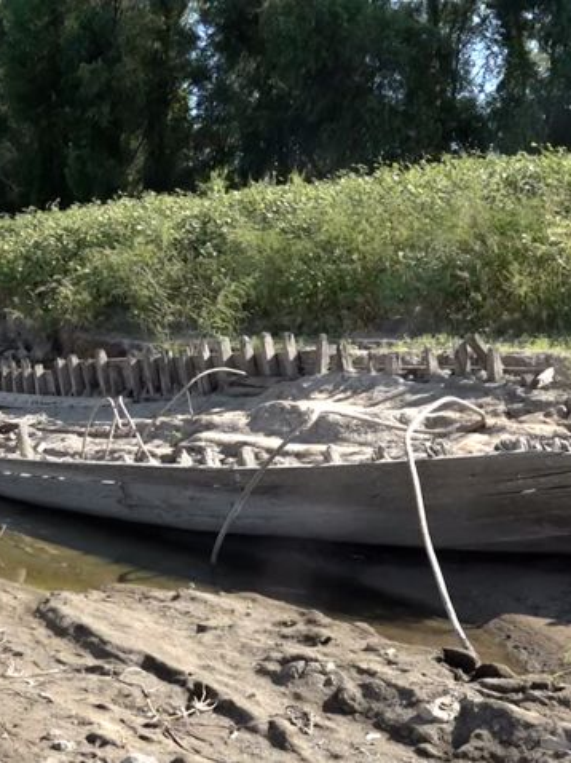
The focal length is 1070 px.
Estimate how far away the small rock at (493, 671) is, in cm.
473.4
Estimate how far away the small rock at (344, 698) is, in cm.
450.8
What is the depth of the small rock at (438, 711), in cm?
433.2
